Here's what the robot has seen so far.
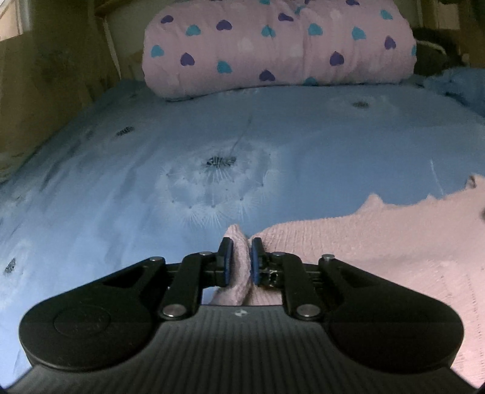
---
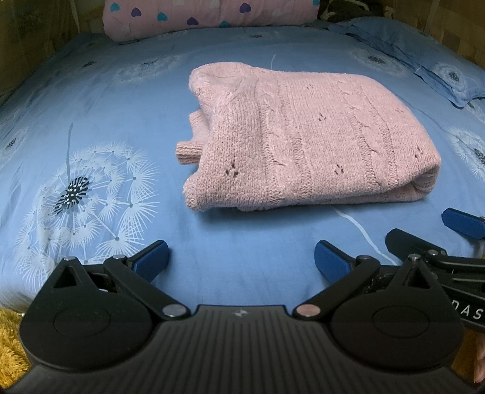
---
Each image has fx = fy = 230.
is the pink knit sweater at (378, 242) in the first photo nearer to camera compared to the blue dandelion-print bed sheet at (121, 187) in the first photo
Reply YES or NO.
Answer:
YES
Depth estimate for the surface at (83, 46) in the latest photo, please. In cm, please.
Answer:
97.9
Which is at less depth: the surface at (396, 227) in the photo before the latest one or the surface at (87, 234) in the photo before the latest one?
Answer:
surface at (396, 227) in the photo before the latest one
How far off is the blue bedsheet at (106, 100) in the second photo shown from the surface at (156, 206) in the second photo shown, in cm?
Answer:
32.3
